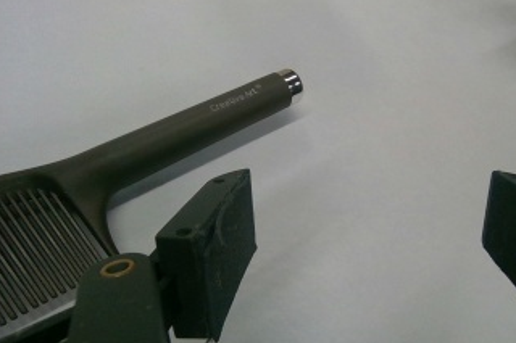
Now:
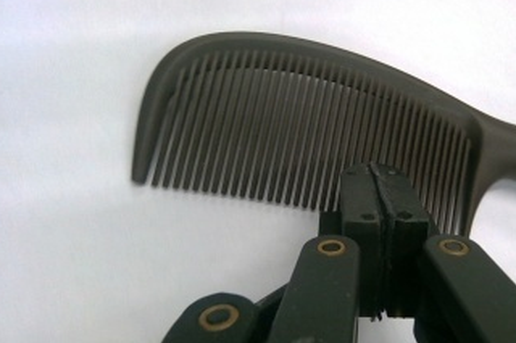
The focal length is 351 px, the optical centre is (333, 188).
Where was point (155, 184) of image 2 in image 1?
out of view
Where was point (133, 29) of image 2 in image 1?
out of view
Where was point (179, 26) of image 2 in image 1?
out of view
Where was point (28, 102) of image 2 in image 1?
out of view
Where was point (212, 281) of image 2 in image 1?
out of view
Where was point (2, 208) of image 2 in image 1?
out of view
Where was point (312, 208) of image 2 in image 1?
out of view
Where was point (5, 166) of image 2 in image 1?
out of view
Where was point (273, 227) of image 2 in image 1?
out of view
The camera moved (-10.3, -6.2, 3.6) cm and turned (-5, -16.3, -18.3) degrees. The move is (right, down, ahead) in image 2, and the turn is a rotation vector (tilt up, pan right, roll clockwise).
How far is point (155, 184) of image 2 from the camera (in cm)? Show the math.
Same point in image 1: out of view, so can't triangulate
Estimated depth ≈ 9.3 cm
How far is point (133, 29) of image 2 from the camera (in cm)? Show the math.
Same point in image 1: out of view, so can't triangulate
Estimated depth ≈ 11.3 cm
